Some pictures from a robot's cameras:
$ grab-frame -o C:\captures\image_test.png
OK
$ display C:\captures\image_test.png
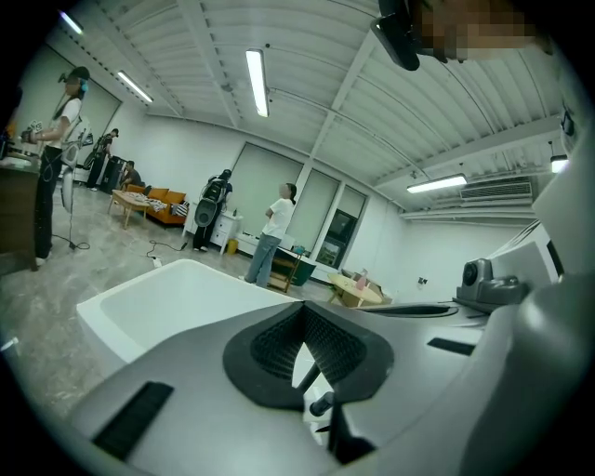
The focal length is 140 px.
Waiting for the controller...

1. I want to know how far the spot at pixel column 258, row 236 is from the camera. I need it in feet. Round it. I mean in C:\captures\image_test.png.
approx. 11 ft
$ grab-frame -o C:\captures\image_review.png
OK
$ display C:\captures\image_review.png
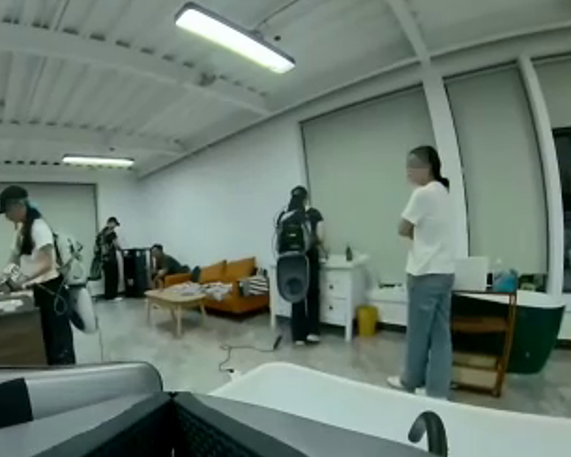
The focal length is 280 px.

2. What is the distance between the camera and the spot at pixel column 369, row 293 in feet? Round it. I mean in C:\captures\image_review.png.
approx. 10 ft
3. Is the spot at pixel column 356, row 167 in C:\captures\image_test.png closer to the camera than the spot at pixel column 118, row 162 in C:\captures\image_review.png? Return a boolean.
true
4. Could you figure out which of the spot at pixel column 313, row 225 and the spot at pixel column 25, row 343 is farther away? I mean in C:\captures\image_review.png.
the spot at pixel column 313, row 225
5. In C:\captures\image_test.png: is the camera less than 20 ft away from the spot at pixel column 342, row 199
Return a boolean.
true
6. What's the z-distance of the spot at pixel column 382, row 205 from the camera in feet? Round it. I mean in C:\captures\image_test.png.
approx. 11 ft
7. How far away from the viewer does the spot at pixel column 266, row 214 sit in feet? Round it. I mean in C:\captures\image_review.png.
approx. 13 ft
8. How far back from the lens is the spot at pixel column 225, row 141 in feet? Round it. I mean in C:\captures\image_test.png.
approx. 9 ft
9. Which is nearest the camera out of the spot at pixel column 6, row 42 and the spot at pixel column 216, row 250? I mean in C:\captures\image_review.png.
the spot at pixel column 6, row 42
